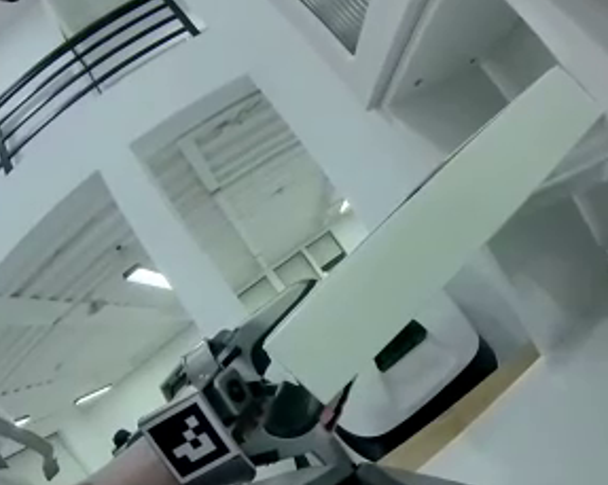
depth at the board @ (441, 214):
20.8 cm
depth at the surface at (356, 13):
39.3 cm
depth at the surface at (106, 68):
214.5 cm
